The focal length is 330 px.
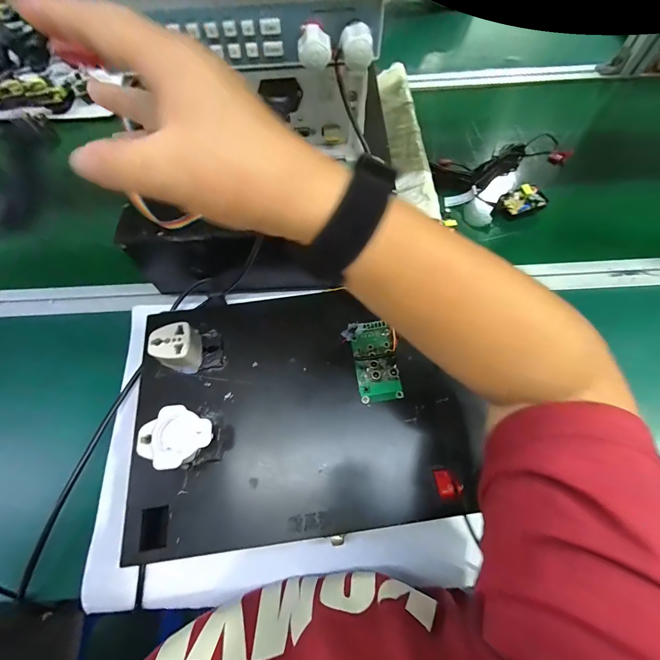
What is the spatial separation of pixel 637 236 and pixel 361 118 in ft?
1.781

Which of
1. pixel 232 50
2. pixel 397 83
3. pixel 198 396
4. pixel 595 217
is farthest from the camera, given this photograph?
pixel 595 217

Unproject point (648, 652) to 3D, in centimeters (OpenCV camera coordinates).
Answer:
(11.2, 11.3, 11.5)

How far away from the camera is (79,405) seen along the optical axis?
19.23 inches

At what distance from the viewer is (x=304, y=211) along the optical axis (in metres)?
0.138

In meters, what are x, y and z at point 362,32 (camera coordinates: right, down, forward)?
(0.022, -0.200, 0.220)

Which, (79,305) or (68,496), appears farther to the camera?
(79,305)

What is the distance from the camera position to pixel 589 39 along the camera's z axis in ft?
2.195

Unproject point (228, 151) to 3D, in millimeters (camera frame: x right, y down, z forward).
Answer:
(-40, -70, 129)

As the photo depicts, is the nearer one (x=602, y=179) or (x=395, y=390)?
(x=395, y=390)

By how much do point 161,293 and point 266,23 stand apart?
320mm

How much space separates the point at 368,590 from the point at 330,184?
26.7cm

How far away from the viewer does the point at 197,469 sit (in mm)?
290

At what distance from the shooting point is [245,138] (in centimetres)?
13.0

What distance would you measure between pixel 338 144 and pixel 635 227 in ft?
1.799

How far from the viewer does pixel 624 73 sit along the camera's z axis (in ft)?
1.986

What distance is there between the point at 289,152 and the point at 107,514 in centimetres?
38.1

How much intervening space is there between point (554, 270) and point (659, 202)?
0.277 m

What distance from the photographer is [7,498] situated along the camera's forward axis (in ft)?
1.454

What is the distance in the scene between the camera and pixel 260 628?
24.7cm

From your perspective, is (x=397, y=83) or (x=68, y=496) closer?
(x=68, y=496)

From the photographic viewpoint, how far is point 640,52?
578 mm

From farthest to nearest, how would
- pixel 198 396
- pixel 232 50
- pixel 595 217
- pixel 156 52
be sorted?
1. pixel 595 217
2. pixel 198 396
3. pixel 232 50
4. pixel 156 52
